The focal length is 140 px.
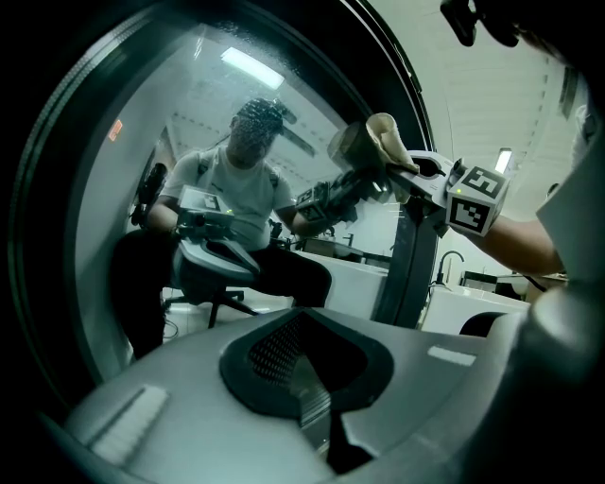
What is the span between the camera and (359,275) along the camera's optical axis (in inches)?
27.94

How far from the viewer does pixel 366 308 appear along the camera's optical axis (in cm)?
65.0

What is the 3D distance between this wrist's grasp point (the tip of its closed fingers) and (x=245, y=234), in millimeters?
492

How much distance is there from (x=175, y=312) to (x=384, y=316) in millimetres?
1099

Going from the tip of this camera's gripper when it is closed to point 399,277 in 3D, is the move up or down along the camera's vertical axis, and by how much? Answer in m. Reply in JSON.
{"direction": "down", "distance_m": 0.111}

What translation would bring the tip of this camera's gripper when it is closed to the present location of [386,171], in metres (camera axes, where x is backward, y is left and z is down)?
(-0.105, -0.138, -0.175)

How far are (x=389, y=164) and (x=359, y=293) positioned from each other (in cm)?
65.5

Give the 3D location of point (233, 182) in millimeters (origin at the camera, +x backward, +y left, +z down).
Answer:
(-478, 255, -216)

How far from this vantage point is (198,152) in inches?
15.17

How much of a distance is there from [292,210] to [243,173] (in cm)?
24.8

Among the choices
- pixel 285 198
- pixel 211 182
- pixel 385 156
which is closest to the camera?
pixel 385 156

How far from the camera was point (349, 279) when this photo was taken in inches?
29.48

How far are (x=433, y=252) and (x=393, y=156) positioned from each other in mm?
567

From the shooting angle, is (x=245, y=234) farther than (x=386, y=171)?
Yes

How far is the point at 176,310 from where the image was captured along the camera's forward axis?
615 mm

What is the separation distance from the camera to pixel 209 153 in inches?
16.26

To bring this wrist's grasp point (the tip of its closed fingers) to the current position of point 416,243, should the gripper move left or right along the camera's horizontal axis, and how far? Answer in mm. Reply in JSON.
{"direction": "right", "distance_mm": 511}

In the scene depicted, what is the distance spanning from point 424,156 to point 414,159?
0.061 feet

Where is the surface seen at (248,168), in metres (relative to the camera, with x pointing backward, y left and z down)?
(-0.494, 0.206, -0.277)

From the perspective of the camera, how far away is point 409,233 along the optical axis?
563mm

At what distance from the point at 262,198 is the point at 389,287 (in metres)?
0.695

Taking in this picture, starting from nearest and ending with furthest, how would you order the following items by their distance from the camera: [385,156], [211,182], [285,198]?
[385,156] → [211,182] → [285,198]

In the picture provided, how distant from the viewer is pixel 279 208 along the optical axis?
0.615 m

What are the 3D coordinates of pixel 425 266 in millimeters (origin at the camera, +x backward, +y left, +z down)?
(-509, -541, 109)

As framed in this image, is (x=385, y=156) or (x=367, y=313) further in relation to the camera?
(x=367, y=313)

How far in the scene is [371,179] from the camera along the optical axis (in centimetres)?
26.3
